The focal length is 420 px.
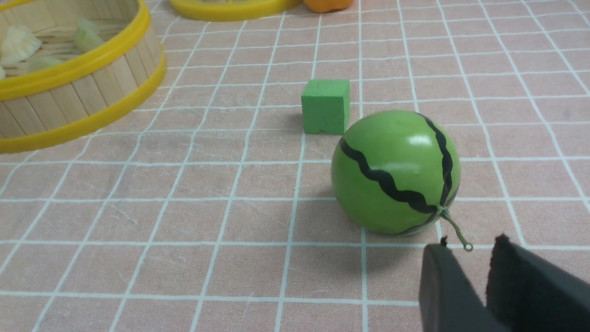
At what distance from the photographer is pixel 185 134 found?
381 mm

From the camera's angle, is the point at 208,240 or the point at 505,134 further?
the point at 505,134

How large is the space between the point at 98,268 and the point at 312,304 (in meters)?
0.147

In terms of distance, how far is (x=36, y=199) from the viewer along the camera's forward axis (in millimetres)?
337

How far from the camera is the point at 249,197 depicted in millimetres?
314

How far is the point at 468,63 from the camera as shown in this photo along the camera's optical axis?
420mm

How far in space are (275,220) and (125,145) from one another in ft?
0.567

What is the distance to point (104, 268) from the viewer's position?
0.280 metres

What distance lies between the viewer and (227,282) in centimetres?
26.2

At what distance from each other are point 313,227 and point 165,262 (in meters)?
0.101

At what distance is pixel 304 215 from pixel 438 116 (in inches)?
6.11

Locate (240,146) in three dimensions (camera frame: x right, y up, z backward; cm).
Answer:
(-5.4, 2.3, -36.0)

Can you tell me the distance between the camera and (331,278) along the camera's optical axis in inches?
10.11

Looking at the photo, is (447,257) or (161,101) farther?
(161,101)

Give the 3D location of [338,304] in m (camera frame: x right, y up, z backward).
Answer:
(0.020, -0.076, -0.244)

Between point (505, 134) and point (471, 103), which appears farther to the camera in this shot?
point (471, 103)

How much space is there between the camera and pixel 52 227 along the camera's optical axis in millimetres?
313
